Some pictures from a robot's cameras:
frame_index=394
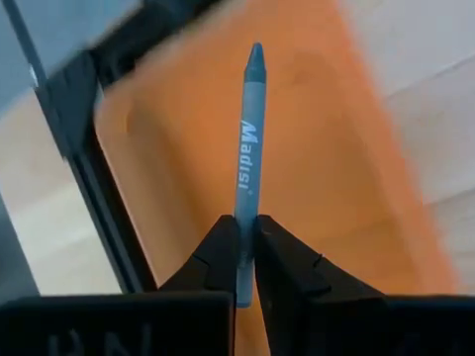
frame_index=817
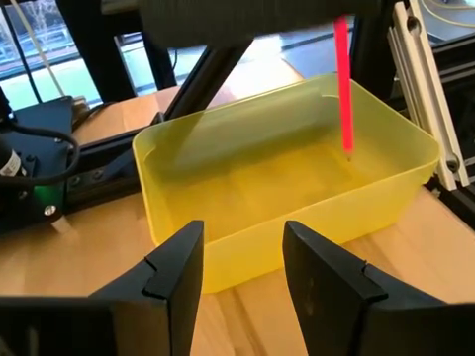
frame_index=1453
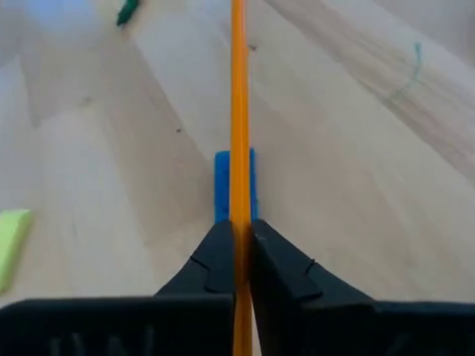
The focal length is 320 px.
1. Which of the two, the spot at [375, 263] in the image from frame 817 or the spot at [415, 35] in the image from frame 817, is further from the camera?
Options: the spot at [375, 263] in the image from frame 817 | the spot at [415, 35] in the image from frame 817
the spot at [415, 35] in the image from frame 817
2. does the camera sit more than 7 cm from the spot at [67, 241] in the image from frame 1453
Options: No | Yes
Yes
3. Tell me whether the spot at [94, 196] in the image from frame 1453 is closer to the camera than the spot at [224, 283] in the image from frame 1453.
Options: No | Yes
No
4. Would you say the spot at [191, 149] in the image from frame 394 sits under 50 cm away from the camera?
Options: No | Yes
Yes
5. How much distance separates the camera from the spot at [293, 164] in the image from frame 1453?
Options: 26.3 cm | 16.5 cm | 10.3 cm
16.5 cm
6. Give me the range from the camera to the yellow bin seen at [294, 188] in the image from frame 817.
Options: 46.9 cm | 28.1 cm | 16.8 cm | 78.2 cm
28.1 cm
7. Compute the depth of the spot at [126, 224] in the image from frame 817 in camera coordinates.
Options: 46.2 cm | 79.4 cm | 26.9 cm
26.9 cm
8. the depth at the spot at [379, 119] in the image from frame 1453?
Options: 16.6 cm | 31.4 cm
16.6 cm
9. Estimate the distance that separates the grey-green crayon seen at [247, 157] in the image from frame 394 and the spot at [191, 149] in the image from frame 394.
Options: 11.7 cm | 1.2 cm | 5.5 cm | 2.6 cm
11.7 cm
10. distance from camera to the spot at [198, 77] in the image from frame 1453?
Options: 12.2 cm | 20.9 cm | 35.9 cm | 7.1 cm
20.9 cm
